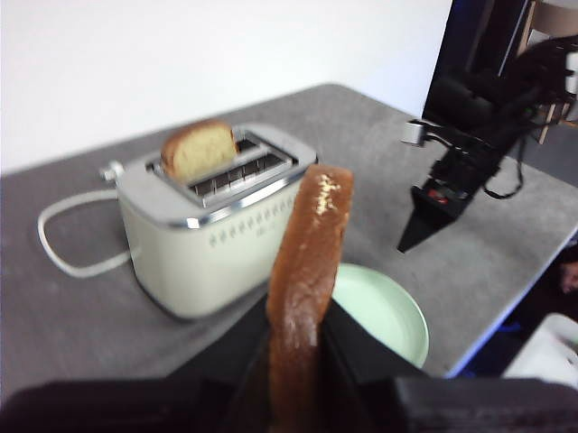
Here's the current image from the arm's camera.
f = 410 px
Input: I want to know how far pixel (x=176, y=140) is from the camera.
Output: 48.6 centimetres
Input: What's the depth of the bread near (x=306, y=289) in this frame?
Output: 10.2 centimetres
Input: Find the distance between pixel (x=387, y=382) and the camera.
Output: 5.9 centimetres
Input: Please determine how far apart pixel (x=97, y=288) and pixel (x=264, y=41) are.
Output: 71.4 centimetres
